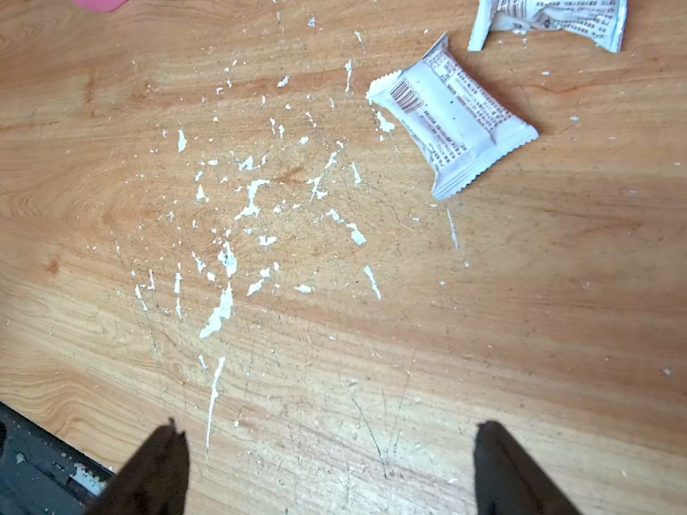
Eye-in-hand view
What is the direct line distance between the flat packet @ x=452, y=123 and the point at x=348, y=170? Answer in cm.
approximately 7.1 cm
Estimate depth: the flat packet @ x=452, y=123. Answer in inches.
approximately 8.6 in
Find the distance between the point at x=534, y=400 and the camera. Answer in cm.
approximately 20.7 cm
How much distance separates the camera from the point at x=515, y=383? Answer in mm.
approximately 211 mm
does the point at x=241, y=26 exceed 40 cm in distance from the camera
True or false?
false
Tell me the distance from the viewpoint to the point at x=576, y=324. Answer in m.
approximately 0.203 m
